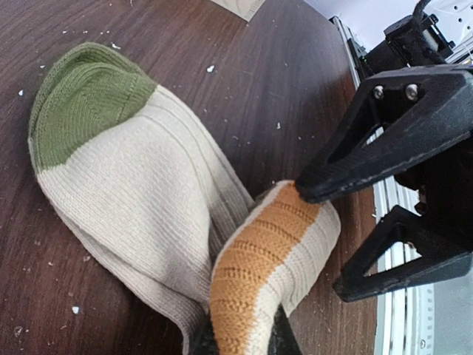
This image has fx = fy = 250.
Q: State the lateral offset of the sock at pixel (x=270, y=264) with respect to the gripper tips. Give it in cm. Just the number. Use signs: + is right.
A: 0.8
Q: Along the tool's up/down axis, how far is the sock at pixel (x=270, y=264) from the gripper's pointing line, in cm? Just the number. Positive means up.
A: 2.9
